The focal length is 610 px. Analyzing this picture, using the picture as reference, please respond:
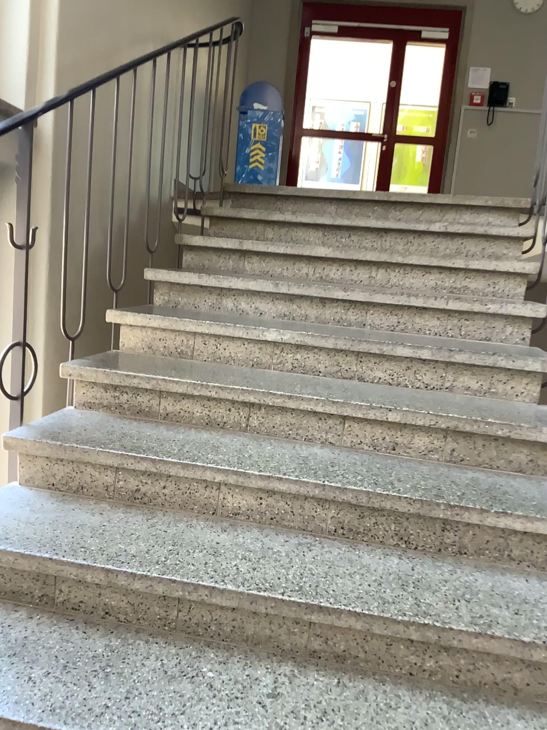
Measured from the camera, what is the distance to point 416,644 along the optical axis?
1.31 m

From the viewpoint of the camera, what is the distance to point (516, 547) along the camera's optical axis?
1.55 m

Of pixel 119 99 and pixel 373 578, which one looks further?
pixel 119 99

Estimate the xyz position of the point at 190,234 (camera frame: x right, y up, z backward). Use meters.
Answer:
(-0.40, 0.60, -2.96)

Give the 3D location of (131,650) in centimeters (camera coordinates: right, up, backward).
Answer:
(-31, -65, -134)

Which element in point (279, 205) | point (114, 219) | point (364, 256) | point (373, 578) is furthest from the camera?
point (279, 205)

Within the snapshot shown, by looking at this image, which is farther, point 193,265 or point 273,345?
point 193,265

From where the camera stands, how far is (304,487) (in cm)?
162

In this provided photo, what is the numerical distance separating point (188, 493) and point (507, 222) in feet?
7.12

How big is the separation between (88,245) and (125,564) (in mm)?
1286

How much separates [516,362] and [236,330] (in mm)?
983

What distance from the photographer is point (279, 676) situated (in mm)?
1321

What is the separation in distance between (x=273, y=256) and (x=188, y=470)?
4.58 feet

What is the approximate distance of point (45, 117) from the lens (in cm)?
214

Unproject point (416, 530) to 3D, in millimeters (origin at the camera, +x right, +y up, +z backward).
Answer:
(380, -458, -1605)

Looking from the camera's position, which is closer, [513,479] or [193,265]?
[513,479]

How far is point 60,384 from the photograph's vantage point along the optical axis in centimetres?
206

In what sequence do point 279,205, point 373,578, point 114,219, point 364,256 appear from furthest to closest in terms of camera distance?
point 279,205 > point 364,256 > point 114,219 > point 373,578

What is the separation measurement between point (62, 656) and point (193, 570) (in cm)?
32

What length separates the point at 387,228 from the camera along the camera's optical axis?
3.03 meters

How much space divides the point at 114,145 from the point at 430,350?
166 centimetres

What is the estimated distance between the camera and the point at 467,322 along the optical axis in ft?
7.57

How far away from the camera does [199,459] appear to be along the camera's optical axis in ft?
5.62
